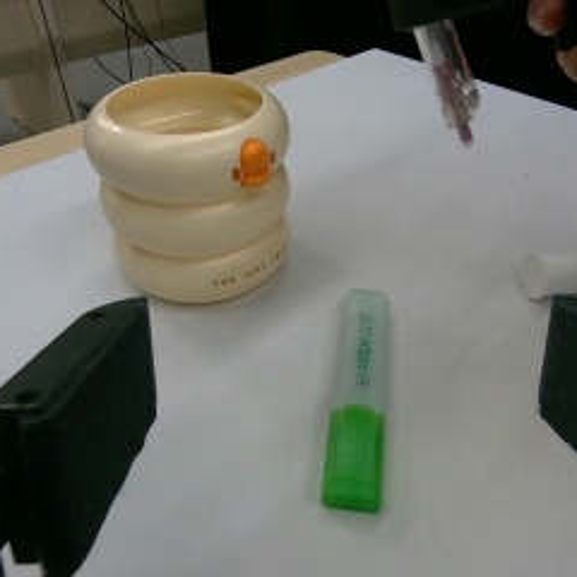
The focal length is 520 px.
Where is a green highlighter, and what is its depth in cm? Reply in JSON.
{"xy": [354, 450], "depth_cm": 21.4}
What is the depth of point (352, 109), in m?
0.510
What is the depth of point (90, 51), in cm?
158.8
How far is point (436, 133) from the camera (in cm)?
47.4
